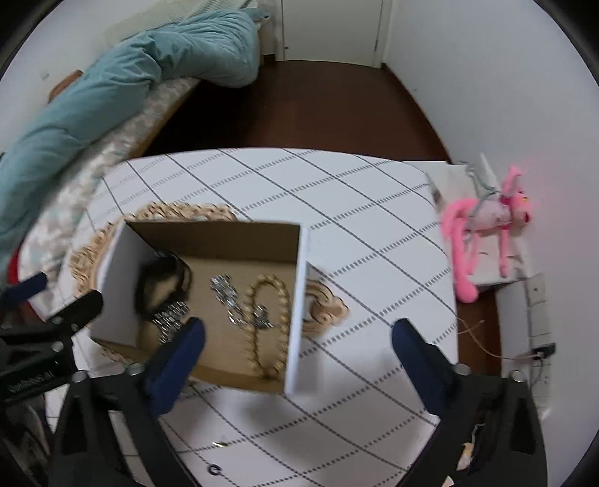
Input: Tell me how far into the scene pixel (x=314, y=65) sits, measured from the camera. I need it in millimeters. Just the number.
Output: 1453
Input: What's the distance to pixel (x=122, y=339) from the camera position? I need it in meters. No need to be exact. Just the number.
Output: 0.17
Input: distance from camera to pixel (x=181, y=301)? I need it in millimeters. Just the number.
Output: 215
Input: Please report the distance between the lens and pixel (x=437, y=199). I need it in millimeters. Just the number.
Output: 360
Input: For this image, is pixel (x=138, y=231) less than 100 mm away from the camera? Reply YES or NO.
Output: NO.
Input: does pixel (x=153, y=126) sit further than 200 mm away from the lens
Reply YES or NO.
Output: YES.
